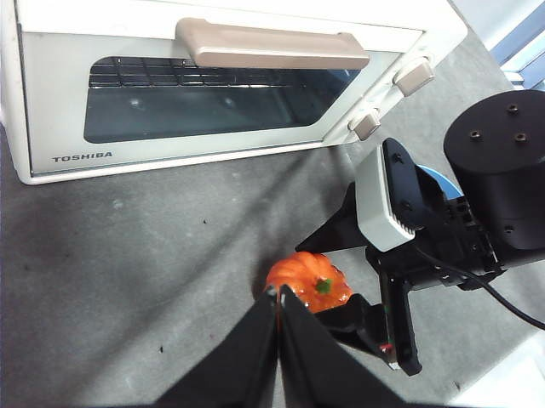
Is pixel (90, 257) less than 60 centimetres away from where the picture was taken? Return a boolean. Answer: True
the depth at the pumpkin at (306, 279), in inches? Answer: The depth is 13.3 inches.
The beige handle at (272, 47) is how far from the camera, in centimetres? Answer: 24.0 centimetres, roughly.
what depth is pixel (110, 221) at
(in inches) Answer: Pixel (110, 221) sits about 13.5 inches away.
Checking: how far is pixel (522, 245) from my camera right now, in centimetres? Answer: Pixel (522, 245) sits about 24.8 centimetres away.
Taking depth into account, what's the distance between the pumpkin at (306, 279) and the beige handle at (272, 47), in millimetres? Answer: About 192 millimetres apart.
